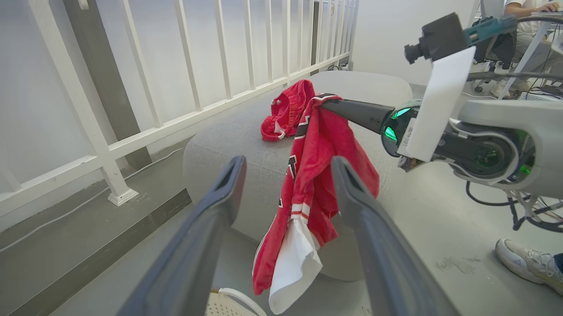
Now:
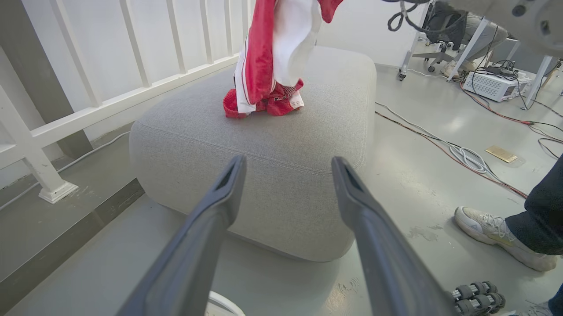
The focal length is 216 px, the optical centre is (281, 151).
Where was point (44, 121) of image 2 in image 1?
[117, 138]
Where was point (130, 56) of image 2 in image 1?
[186, 84]
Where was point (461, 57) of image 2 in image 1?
[512, 76]
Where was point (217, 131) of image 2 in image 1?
[255, 152]
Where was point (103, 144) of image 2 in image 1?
[160, 158]
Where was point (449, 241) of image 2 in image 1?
[488, 276]
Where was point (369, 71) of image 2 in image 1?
[402, 93]
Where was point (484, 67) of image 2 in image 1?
[539, 87]
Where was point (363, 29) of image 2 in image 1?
[402, 51]
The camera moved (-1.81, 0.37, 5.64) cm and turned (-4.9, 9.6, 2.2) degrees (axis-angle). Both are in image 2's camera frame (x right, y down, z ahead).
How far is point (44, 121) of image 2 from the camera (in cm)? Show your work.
Match in image 1: (117, 138)
Lens distortion: too large to triangulate
Depth by eye: about 65.8 cm
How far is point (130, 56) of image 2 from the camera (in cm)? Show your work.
Match in image 1: (186, 84)
Lens distortion: small
Corrected for the turn = (186, 84) rotated by (4.9, -9.6, -2.2) degrees = (131, 60)
Shift in y = 60 - 56 = 4 px, too small to triangulate
Depth by eye: about 89.8 cm
